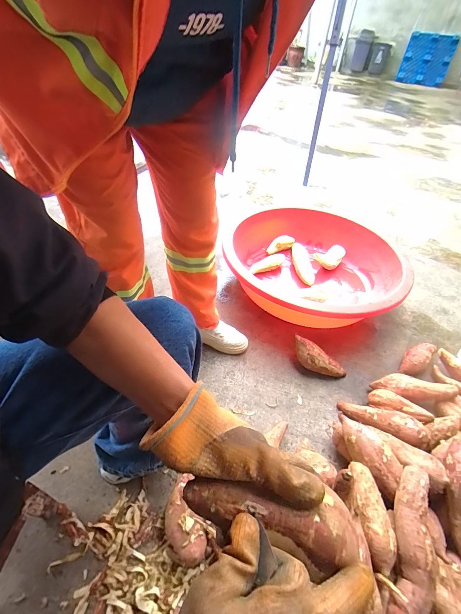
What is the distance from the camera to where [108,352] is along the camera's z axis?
1.031ft

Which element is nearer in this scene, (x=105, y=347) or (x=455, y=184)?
(x=105, y=347)

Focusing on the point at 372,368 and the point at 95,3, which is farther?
the point at 372,368

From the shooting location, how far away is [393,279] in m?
1.12

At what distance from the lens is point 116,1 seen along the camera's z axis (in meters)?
0.25

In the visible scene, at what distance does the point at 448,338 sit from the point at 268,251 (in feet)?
2.60

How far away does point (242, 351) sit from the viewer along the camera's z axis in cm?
76.1

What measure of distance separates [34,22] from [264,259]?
106.2 cm

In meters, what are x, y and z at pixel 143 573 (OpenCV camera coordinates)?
(-0.167, 0.513, 0.561)

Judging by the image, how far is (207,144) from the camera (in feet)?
1.96

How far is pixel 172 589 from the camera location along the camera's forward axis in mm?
544

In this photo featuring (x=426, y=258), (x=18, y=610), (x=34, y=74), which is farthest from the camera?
(x=426, y=258)

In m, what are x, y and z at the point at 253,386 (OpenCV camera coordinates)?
(0.050, 0.169, 0.621)

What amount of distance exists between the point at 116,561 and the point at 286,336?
0.72 meters

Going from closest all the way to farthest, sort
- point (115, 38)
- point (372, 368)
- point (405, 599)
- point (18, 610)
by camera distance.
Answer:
point (115, 38)
point (405, 599)
point (18, 610)
point (372, 368)

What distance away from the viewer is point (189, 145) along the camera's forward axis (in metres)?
0.57

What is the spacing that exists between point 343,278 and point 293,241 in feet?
0.91

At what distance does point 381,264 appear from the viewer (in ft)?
3.99

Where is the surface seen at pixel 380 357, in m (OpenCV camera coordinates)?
(0.522, 0.175, 1.013)

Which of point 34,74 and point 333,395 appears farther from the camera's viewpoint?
point 333,395

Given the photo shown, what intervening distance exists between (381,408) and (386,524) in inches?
12.25

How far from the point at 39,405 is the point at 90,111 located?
38.4 centimetres

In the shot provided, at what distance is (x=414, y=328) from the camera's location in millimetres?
1109
